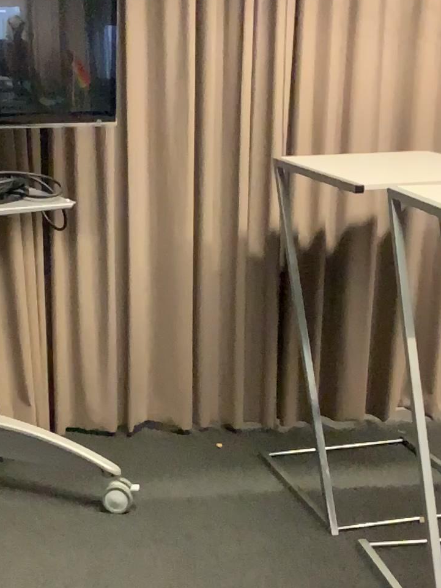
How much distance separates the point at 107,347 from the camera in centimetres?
366

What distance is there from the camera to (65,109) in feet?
10.0

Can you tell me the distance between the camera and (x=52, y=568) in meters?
2.79

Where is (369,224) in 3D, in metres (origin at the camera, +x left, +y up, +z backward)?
(-0.55, 0.26, -3.70)

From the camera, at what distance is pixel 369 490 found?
3332mm

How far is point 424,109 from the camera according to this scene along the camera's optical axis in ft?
11.9

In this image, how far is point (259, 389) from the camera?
3.86 metres

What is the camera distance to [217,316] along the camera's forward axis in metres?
3.74

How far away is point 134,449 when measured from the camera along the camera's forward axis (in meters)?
3.61

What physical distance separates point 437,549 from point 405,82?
5.77ft

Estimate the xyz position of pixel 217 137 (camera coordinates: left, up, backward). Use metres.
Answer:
(0.01, 0.57, -3.56)

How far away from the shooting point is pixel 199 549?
294 cm

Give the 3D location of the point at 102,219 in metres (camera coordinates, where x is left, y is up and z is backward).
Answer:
(0.43, 0.27, -3.54)

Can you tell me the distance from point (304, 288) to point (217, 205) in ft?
1.48
